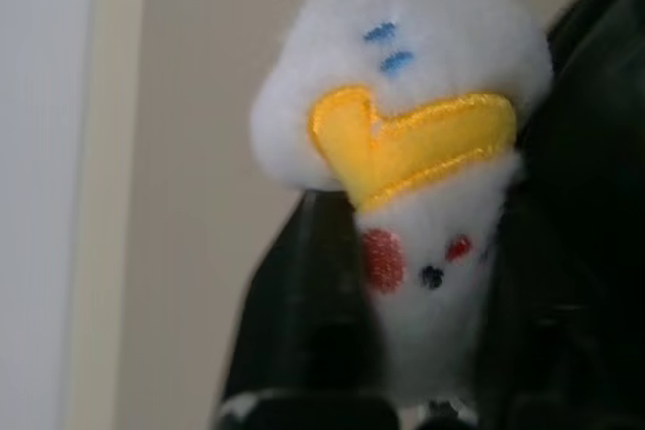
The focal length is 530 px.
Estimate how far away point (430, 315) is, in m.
0.07
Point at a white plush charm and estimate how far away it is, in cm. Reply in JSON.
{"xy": [410, 73], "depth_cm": 7.3}
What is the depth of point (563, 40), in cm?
9.2
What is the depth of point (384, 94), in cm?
7.2
